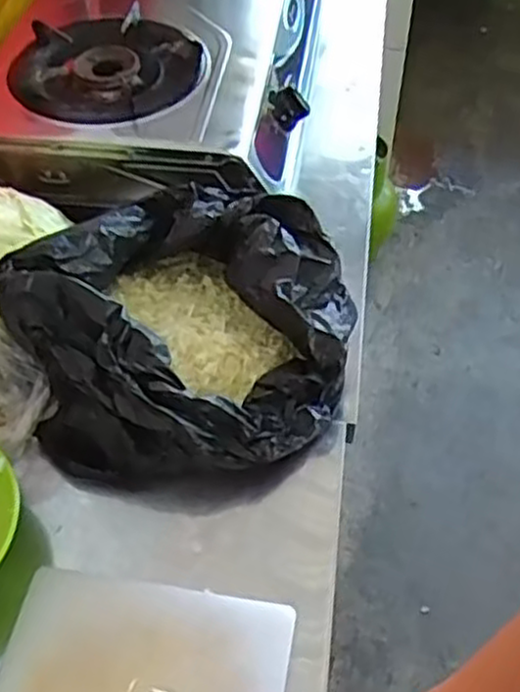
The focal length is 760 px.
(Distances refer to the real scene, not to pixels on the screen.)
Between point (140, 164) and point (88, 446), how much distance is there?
1.045ft

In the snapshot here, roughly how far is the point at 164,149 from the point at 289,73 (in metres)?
0.22

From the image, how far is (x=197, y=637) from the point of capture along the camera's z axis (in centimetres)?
56.9

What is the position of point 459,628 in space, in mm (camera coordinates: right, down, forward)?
(359, 508, 1353)

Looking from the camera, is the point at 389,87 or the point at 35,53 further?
the point at 389,87

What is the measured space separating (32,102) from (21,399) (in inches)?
14.04

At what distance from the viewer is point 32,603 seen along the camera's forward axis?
0.60 metres

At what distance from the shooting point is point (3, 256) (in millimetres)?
664

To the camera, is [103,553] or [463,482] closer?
[103,553]

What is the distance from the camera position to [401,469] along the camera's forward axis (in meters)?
1.53

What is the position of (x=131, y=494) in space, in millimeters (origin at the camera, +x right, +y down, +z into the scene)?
(-111, 129, 662)

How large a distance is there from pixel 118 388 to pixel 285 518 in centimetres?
20.7

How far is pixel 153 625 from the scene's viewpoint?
575mm

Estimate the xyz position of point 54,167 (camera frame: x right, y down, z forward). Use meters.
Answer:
(-0.221, -0.191, 0.828)

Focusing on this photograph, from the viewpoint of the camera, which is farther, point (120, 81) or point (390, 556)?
point (390, 556)

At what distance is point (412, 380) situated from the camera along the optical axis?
168.4cm

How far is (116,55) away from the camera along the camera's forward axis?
881mm

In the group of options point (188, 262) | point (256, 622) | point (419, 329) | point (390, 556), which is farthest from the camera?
point (419, 329)

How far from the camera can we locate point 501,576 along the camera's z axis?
1407 mm

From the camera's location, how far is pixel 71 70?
2.848ft

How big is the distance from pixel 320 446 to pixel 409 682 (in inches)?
32.00

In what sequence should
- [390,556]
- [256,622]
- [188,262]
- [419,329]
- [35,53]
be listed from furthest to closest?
1. [419,329]
2. [390,556]
3. [35,53]
4. [188,262]
5. [256,622]

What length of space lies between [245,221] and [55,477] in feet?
0.95
